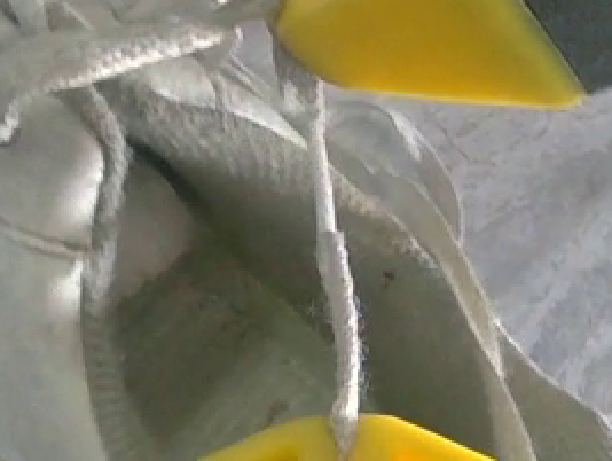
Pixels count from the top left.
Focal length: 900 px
| the spot at pixel column 205, row 303 camera depth | 0.149 m |
| more distant of the spot at pixel column 19, row 352 / the spot at pixel column 209, row 315 | The spot at pixel column 209, row 315 |
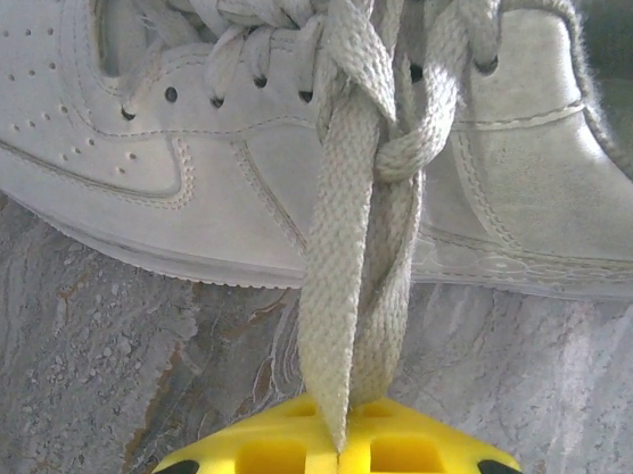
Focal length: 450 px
| the spot at pixel column 568, row 341 camera depth | 0.163 m |
| more distant of the spot at pixel column 378, row 206 / the spot at pixel column 1, row 157 | The spot at pixel column 1, row 157 |
